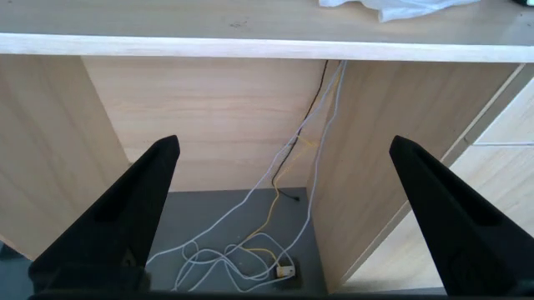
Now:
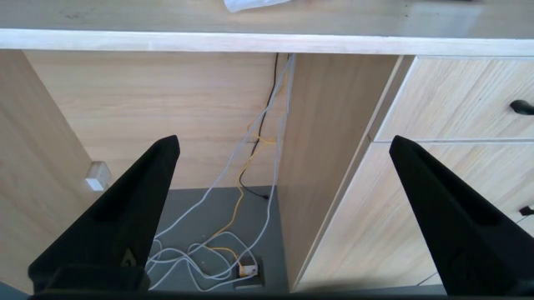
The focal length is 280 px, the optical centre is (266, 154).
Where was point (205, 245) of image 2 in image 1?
[241, 246]
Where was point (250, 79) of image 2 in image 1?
[297, 83]
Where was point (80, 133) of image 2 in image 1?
[122, 135]
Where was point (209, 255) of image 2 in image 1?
[246, 256]
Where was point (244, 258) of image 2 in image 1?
[282, 259]
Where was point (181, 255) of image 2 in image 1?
[219, 256]
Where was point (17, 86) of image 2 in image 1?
[76, 89]
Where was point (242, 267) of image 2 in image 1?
[280, 268]
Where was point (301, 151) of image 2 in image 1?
[352, 153]
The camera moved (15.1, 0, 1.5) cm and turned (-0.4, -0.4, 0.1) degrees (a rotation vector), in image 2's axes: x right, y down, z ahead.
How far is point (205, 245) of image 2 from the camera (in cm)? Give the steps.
Same point in image 1: (241, 246)
Lens distortion: small
Without the rotation = (241, 246) rotated by (0.4, 0.4, -0.1) degrees = (243, 244)
Shift in x = 243 - 205 = 38 px
Pixels from centre = 243 - 266 = -23 px
Depth = (focal length · move right - pixels from centre · move ahead) / shift = (280 · 15.1 - (-23) · 1.5) / 38 = (4228 - (-34.5)) / 38 = 4262.5 / 38 = 112.2 cm
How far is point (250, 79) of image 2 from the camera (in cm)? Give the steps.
Same point in image 1: (297, 83)
Lens distortion: small
Without the rotation = (297, 83) rotated by (0.4, 0.4, -0.1) degrees = (299, 81)
Shift in x = 299 - 250 = 49 px
Pixels from centre = 299 - 266 = 33 px
Depth = (focal length · move right - pixels from centre · move ahead) / shift = (280 · 15.1 - 33 · 1.5) / 49 = (4228 - 49.5) / 49 = 4178.5 / 49 = 85.3 cm
